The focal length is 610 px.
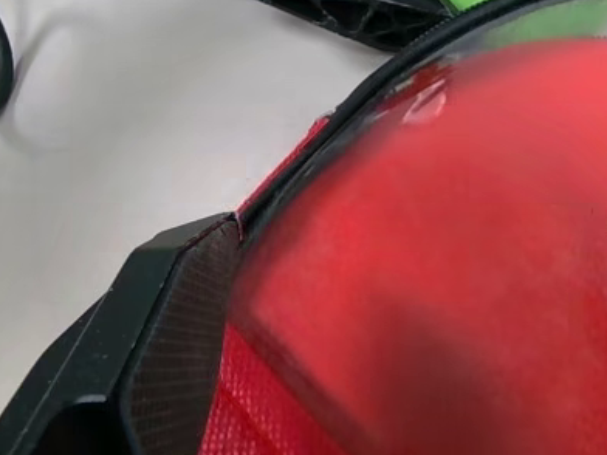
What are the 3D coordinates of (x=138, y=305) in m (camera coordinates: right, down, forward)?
(-0.019, 0.009, 0.073)

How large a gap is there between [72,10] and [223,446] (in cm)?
19.7

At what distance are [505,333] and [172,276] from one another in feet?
0.262

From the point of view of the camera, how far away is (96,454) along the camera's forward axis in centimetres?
6.5

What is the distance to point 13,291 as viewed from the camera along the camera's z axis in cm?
18.4

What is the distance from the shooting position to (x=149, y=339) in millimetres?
69

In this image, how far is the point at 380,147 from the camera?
14.6 cm

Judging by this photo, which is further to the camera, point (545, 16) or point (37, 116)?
point (37, 116)

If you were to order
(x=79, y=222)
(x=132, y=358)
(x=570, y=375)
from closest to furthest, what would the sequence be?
(x=132, y=358)
(x=570, y=375)
(x=79, y=222)

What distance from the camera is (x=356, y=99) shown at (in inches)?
5.86

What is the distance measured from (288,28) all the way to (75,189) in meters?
0.092

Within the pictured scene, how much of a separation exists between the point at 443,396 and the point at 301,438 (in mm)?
30

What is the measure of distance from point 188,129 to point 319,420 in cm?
11.5

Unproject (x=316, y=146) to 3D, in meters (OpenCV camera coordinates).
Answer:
(0.003, -0.020, 0.148)

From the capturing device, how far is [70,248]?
0.621ft

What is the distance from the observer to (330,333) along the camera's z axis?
5.18 inches

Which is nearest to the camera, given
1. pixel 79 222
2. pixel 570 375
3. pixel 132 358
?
pixel 132 358

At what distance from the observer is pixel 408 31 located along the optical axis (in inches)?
7.67

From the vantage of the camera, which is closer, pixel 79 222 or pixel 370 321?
pixel 370 321

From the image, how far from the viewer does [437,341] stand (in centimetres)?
13.0

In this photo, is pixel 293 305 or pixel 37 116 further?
pixel 37 116

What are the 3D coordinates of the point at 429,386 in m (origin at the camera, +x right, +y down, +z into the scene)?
(0.026, 0.033, 0.128)
